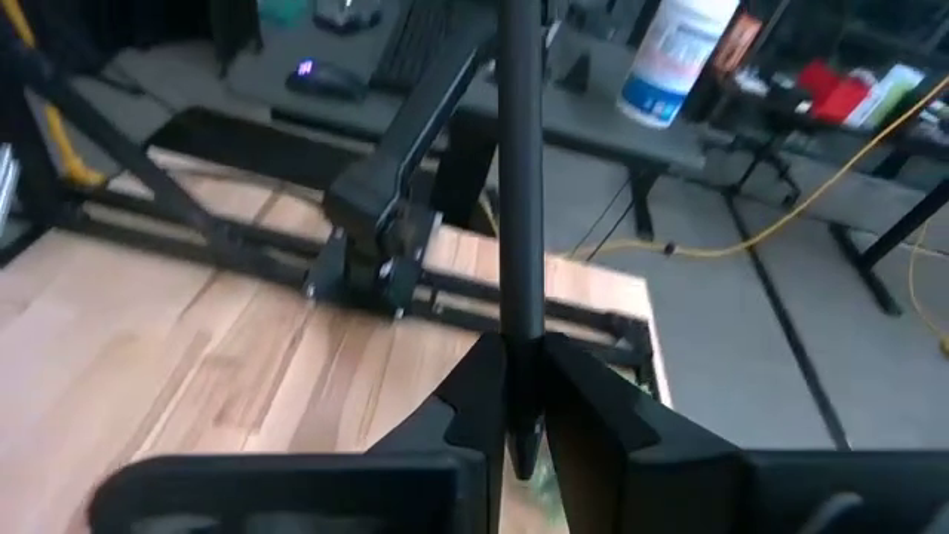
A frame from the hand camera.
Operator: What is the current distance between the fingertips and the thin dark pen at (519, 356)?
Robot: About 0.8 centimetres.
